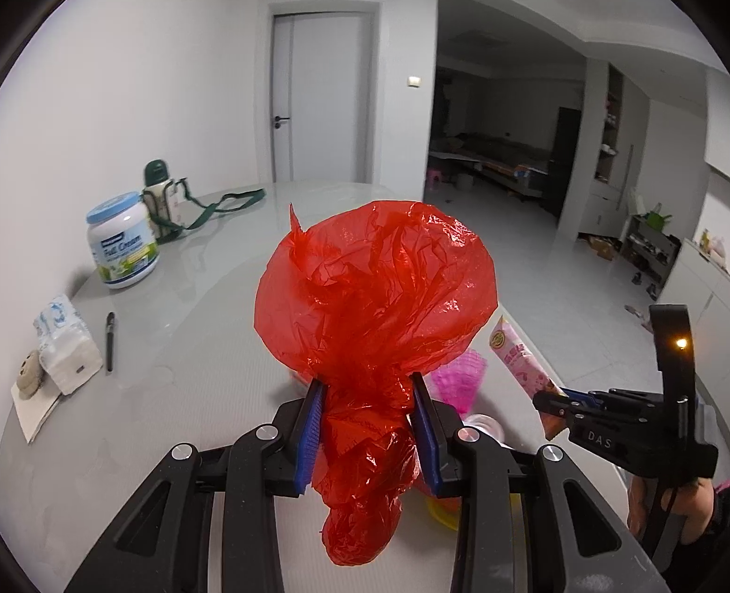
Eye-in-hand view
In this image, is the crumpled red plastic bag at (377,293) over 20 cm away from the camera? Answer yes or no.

no

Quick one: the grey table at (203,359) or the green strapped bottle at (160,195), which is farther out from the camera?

the green strapped bottle

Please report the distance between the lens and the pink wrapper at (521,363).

23.1 cm

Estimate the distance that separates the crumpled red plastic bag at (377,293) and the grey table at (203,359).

29.9 cm

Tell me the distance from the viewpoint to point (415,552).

15.1 cm

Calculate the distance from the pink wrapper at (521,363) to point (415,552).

18.8 cm

